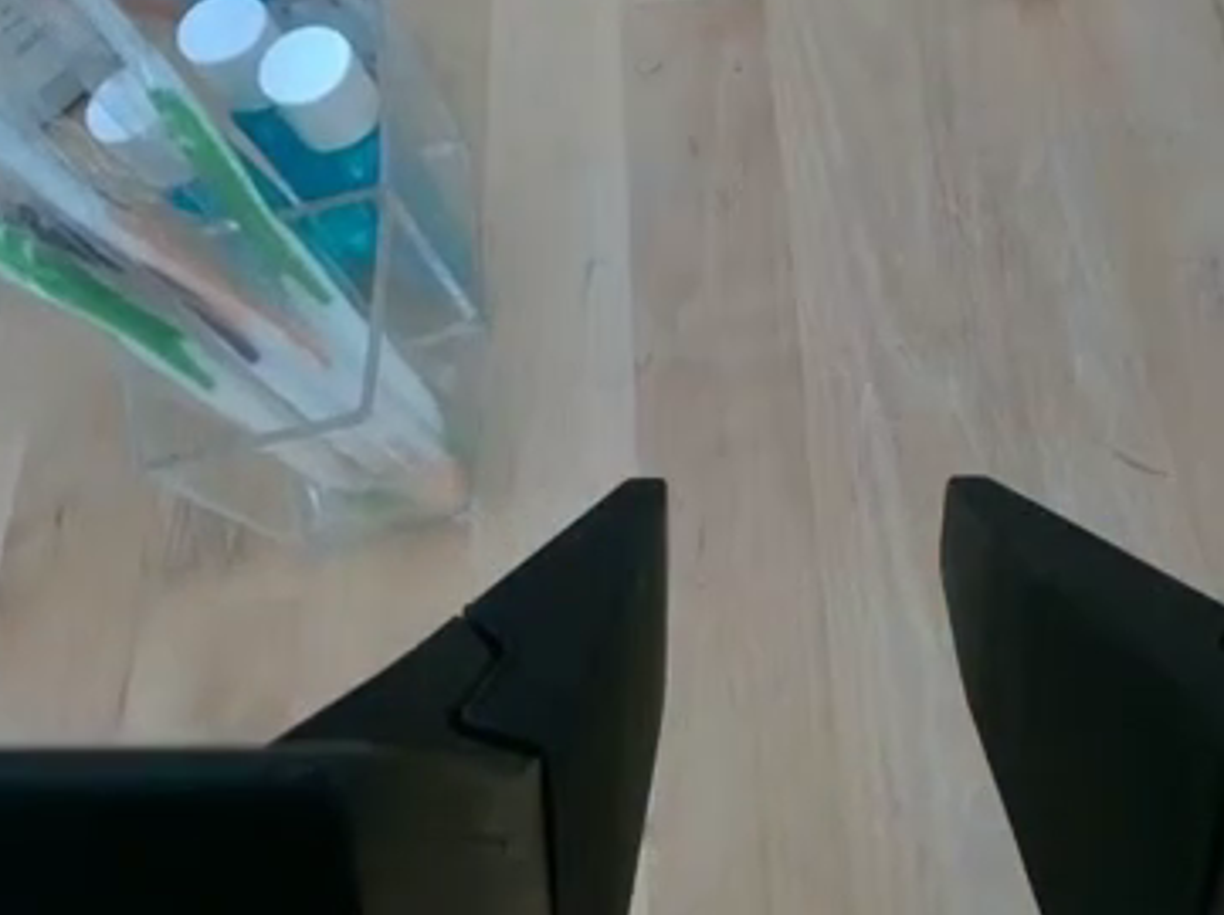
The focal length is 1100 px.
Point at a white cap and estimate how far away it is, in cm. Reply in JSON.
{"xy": [317, 79], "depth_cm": 25.4}
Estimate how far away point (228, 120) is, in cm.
26.6
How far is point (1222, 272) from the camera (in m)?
0.301
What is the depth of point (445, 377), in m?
0.320
